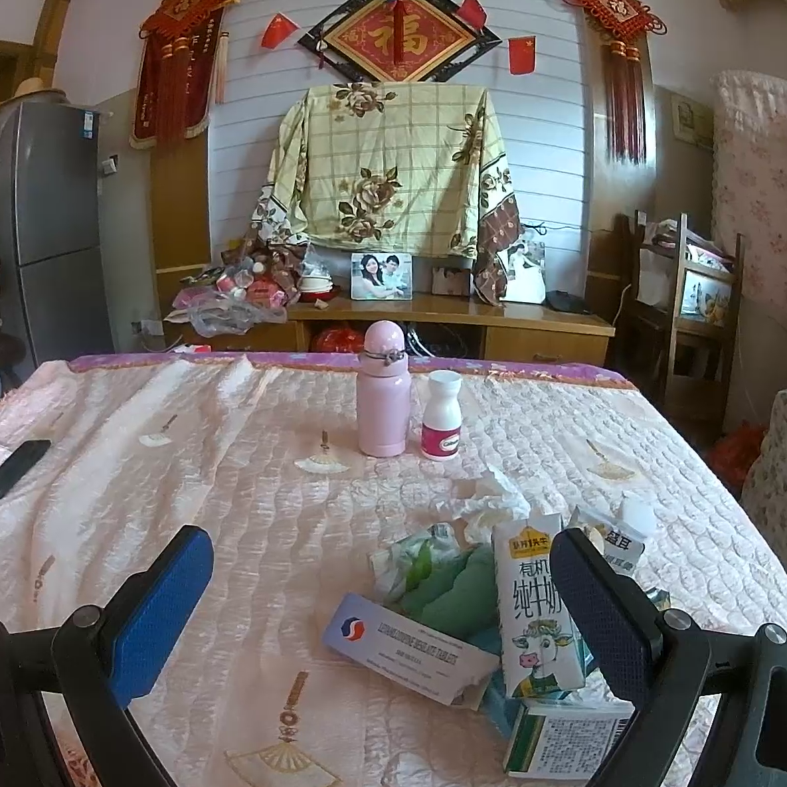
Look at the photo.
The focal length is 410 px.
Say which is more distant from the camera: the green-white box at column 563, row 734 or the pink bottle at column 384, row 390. The pink bottle.
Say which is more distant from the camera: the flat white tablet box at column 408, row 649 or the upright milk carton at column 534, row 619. The flat white tablet box.
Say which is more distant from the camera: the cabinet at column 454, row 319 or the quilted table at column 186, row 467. The cabinet.
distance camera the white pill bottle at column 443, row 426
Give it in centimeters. 49.6 cm.
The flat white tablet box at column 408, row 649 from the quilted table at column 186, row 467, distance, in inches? 14.8 in.
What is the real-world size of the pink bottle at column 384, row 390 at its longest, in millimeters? 173 mm.
